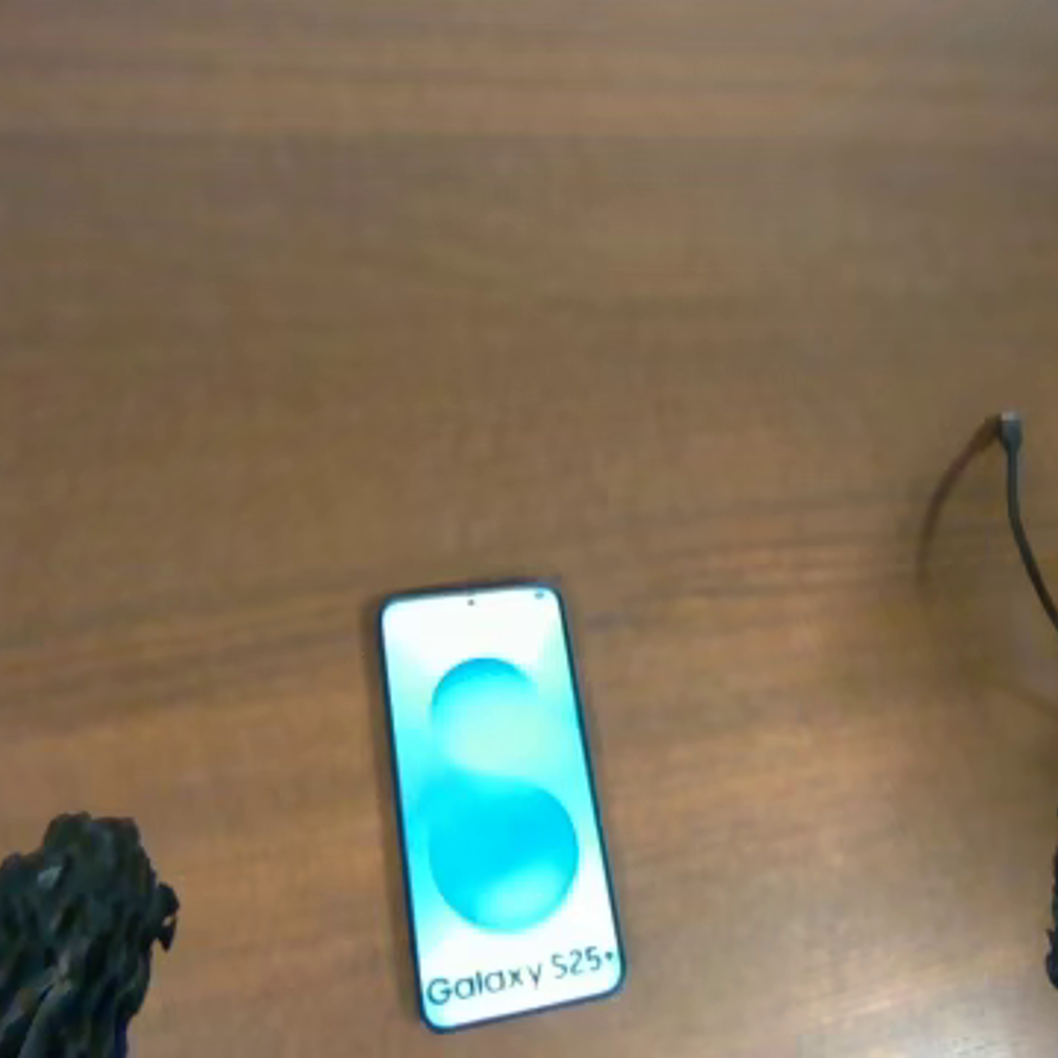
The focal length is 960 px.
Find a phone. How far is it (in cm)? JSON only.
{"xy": [495, 783], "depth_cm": 36.1}
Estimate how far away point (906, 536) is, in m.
0.46
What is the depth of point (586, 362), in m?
0.46
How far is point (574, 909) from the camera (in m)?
0.35
